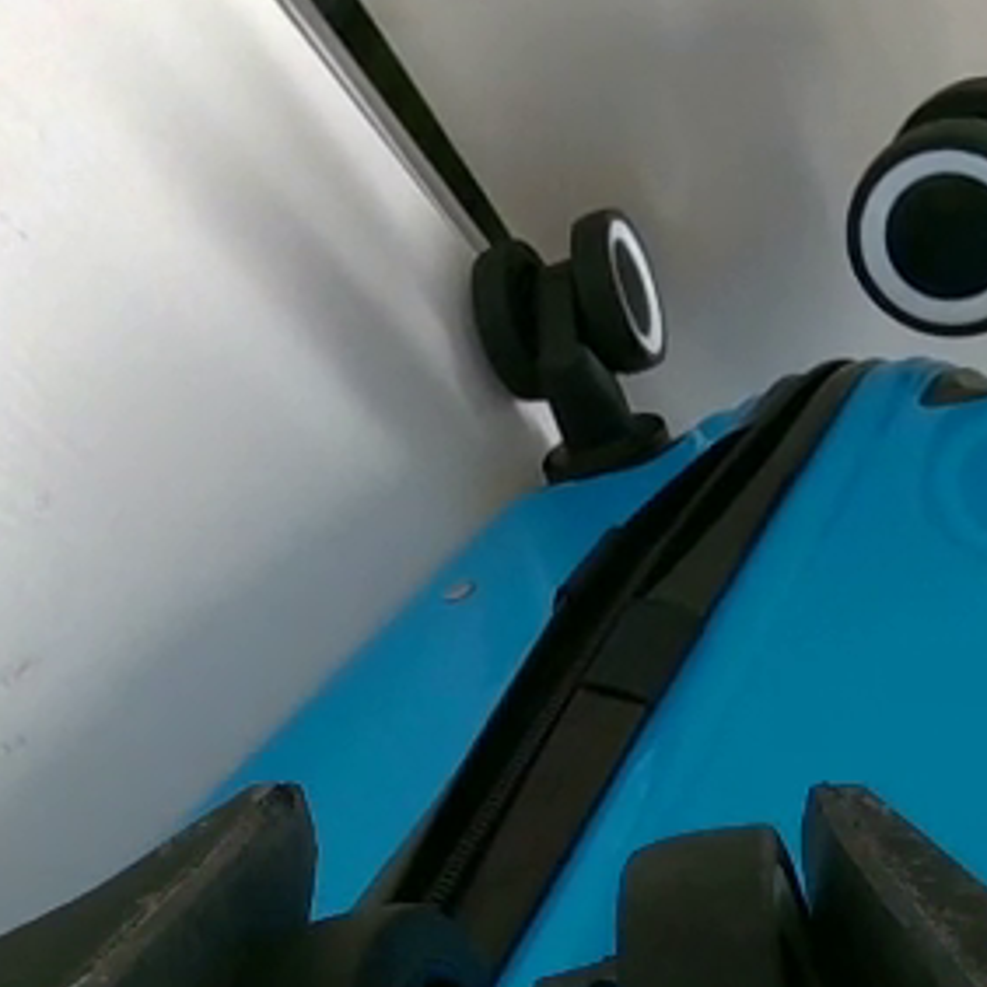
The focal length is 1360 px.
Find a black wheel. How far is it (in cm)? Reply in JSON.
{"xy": [960, 204], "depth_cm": 33.9}
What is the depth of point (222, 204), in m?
0.357
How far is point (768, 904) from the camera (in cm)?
10.1
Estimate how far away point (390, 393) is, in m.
0.409
